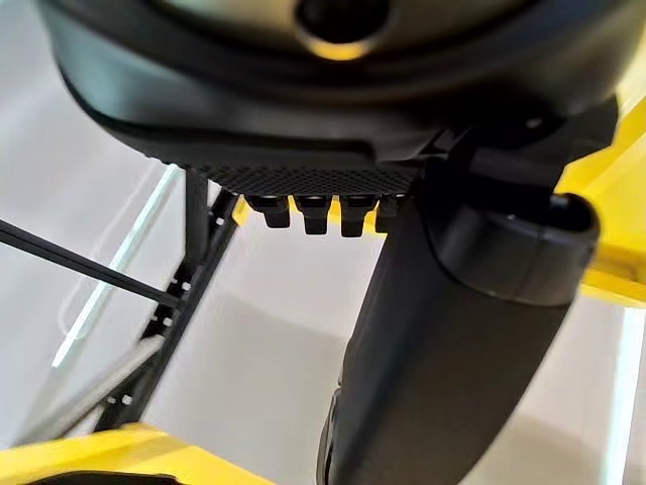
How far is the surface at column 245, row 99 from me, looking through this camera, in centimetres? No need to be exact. 5 centimetres
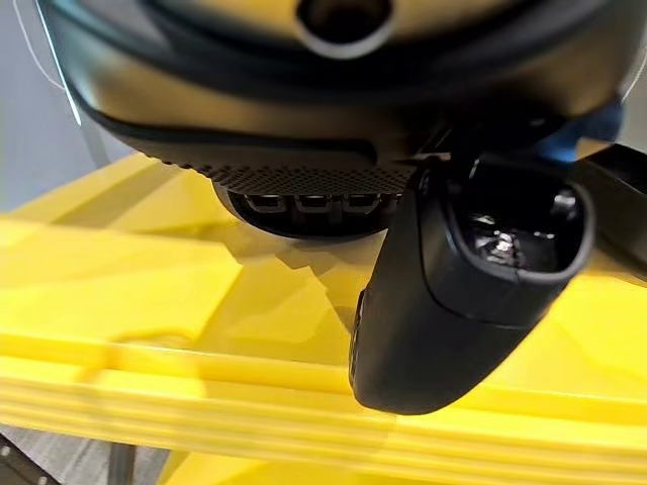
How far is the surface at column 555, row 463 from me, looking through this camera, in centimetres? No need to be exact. 10 centimetres
